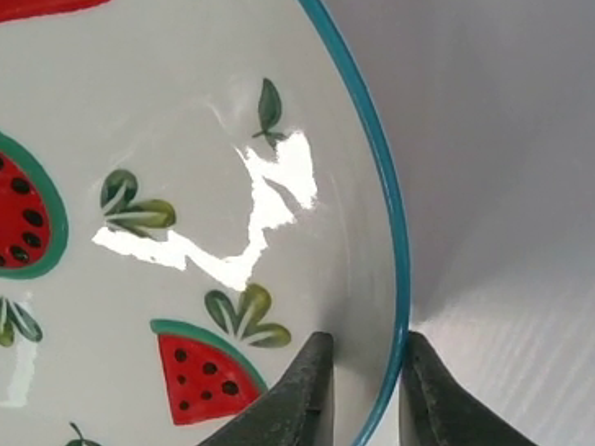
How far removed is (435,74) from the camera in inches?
4.84

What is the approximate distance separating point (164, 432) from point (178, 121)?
9.2 cm

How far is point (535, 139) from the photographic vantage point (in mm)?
125

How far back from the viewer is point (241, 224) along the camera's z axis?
14.4 centimetres

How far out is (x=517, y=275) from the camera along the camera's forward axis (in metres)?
0.141

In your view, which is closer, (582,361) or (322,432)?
(322,432)

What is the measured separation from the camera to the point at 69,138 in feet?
0.471

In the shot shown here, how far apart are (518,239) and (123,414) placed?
0.119 metres

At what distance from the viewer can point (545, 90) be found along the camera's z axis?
0.119 metres

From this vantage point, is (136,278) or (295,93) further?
(136,278)

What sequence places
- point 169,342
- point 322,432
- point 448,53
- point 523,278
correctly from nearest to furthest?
point 322,432, point 448,53, point 523,278, point 169,342

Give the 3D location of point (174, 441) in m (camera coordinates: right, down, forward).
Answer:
(-0.035, 0.062, 0.181)

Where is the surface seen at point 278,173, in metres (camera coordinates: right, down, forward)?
(-0.004, -0.010, 0.135)

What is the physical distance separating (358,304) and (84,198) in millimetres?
66

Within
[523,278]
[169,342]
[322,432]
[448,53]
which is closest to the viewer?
[322,432]

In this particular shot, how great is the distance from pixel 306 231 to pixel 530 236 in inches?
1.93

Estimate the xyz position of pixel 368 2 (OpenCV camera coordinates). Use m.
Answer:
(0.013, -0.041, 0.121)

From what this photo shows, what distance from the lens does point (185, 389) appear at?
0.562ft

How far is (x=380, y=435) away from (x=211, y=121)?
9.8cm

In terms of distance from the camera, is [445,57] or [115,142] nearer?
[445,57]

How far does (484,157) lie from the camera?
0.129 metres

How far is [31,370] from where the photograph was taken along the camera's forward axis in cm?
18.4

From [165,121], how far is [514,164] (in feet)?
0.237
